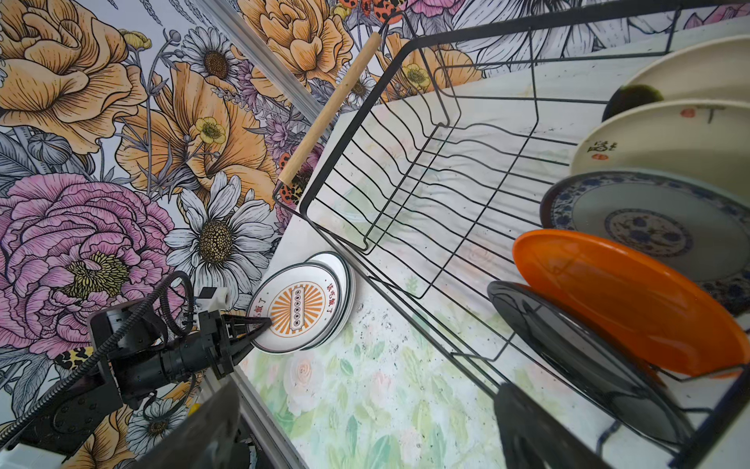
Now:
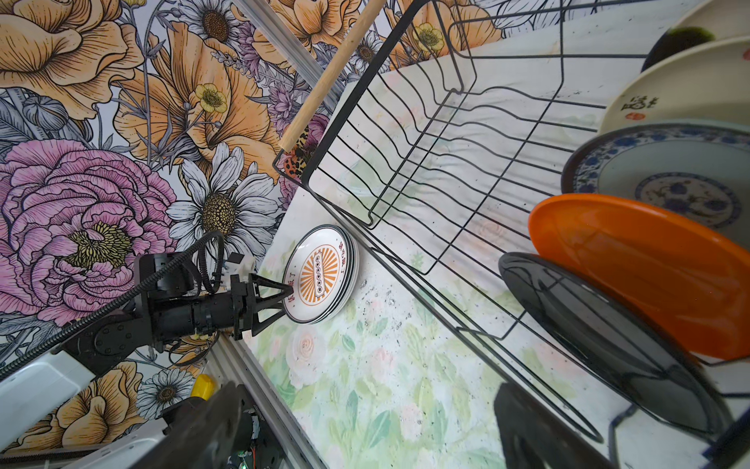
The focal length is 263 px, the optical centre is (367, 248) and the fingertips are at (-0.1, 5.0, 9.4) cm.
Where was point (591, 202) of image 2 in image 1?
[564, 237]
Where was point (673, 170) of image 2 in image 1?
[633, 207]
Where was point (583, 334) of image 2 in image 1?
[568, 355]
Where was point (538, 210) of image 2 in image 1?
[519, 242]
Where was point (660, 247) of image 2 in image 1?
[626, 277]
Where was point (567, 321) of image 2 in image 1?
[553, 342]
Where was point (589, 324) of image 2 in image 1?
[573, 344]
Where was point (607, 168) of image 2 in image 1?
[579, 202]
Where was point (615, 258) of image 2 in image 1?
[593, 282]
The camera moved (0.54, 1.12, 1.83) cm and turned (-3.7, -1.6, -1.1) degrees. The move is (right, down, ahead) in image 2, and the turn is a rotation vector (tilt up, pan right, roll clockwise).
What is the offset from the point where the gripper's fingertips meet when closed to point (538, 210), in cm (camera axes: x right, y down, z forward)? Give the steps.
Same point in image 1: (519, 242)
Lens distortion: small, but non-square pixels can throw off triangulation
Estimated depth: about 22.0 cm
Right of the camera: about 14.4 cm
Down from the camera: about -3.0 cm
Offset = (right, down, depth) - fingertips = (14.4, -3.0, 22.0) - (-0.1, 5.0, 9.4) = (14.5, -8.0, 12.6) cm
Is that point where the fingertips would close? no
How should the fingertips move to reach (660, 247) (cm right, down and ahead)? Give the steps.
Same point in image 1: (626, 277)
Lens distortion: small
With the camera's turn undone = (626, 277) rotated by (3.7, 1.6, 1.1) degrees = (639, 266)
Parallax in x = 639 - 660 = -21 px
Pixels from centre = 639 - 367 = 272 px
Depth = (focal length * move right - pixels from centre * move ahead) / parallax = (263 * 0.54 - 272 * 1.83) / (-21) = (142.02 - 497.76) / (-21) = -355.74 / (-21) = 16.9 cm
Right of the camera = (x - centre x) * depth / focal length = (660 - 367) * 16.9 / 263 = 18.8 cm
Down from the camera = (y - centre y) * depth / focal length = (247 - 248) * 16.9 / 263 = -0.1 cm
Offset = (right, down, depth) - fingertips = (18.8, -0.1, 16.9) - (-0.1, 5.0, 9.4) = (18.9, -5.1, 7.5) cm
Is that point where the fingertips would close? no
